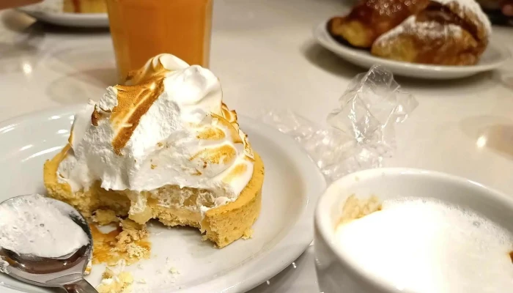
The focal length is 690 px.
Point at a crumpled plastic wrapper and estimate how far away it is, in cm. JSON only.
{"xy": [351, 124], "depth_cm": 40.6}
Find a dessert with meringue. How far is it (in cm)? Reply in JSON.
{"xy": [163, 155], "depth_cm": 32.5}
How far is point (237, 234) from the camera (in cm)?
32.8
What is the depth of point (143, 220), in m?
0.333
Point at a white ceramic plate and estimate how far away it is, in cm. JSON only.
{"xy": [413, 69], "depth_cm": 48.3}
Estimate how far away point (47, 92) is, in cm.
45.8
